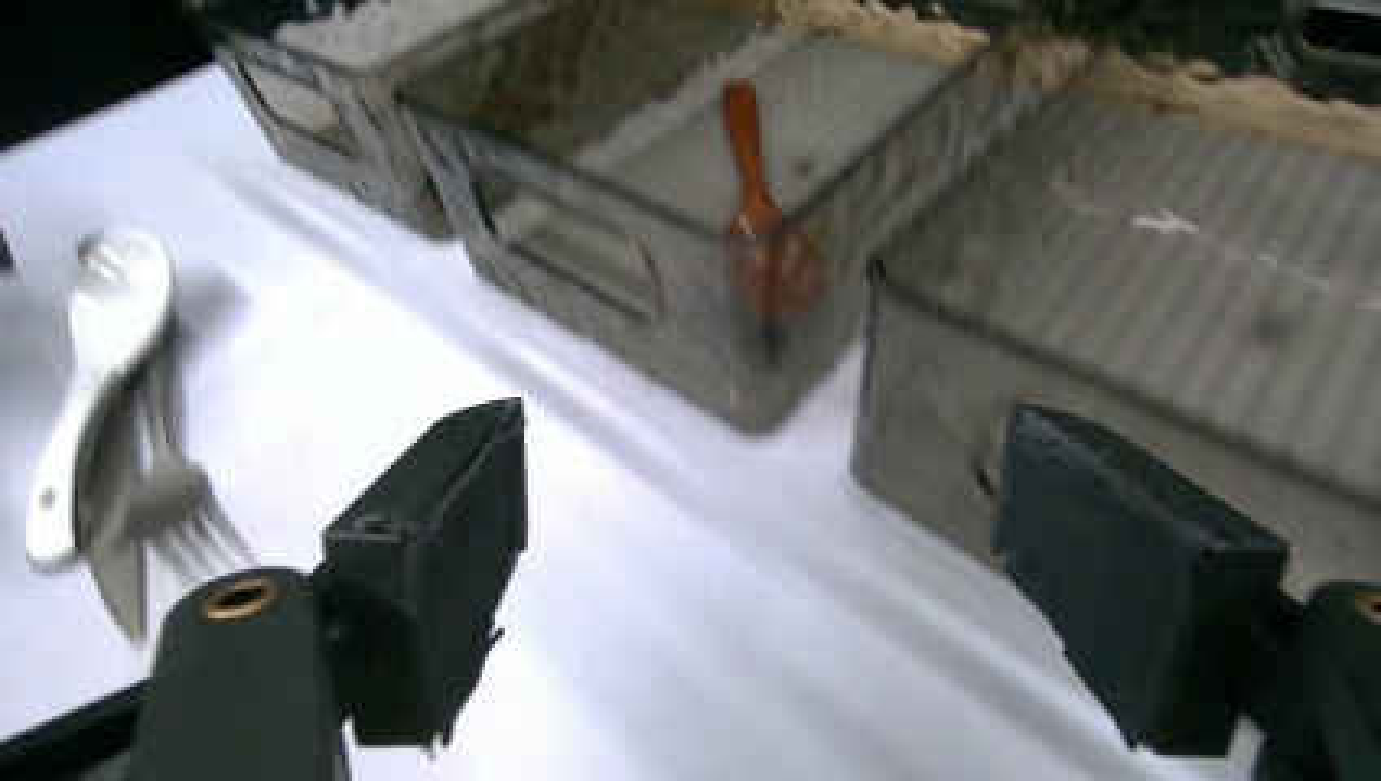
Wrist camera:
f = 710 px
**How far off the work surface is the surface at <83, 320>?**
~2.0 cm.

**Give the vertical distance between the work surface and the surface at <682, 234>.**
~7.2 cm.

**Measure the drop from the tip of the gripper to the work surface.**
~8.6 cm.

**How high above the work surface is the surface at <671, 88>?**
~1.9 cm.

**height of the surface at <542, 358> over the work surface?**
~0.0 cm.

